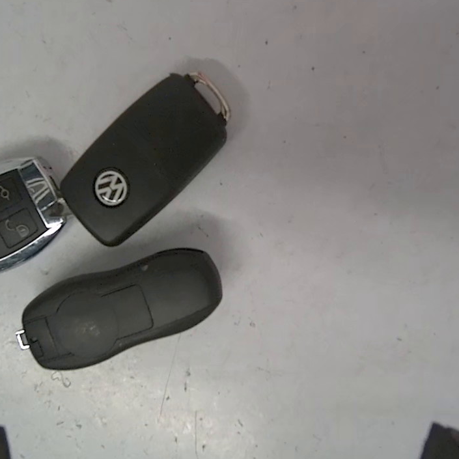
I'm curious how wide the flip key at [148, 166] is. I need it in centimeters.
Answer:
3.9 cm
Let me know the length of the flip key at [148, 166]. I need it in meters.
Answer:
0.072 m
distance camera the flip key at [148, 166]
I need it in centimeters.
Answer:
18.1 cm
